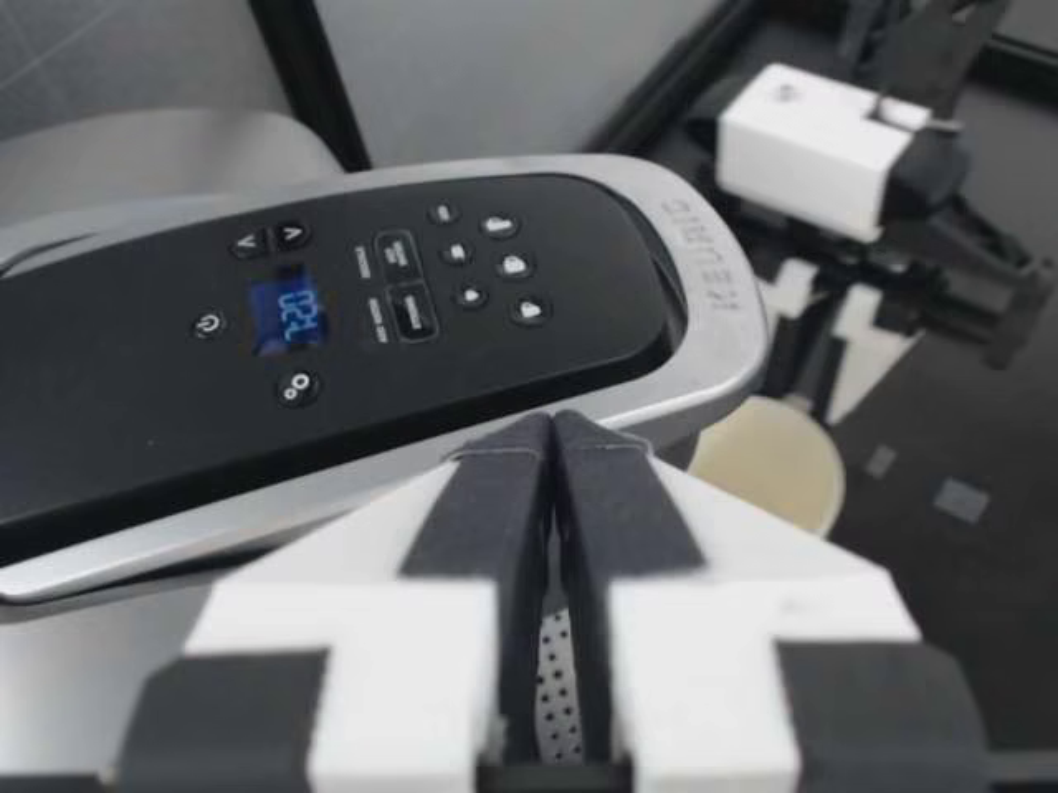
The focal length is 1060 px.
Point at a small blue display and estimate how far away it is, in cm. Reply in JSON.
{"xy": [288, 309], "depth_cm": 26.4}
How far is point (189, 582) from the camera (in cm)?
23.3
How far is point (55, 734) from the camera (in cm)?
21.3
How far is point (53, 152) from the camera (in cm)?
32.6
